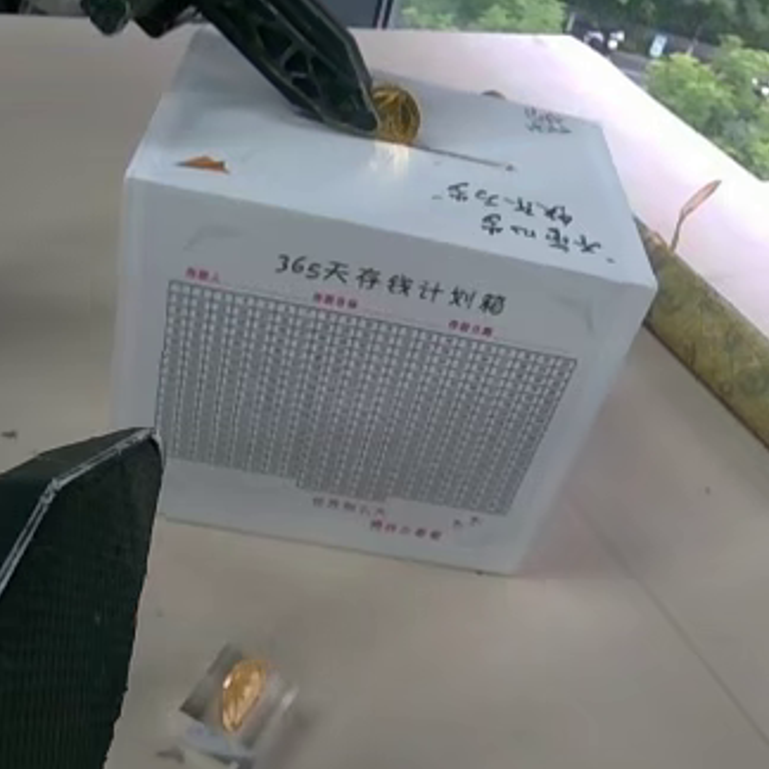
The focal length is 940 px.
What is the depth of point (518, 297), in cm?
30.1
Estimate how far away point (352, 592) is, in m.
0.357
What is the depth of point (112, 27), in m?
0.302
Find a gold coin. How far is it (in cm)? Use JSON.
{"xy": [243, 684], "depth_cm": 30.3}
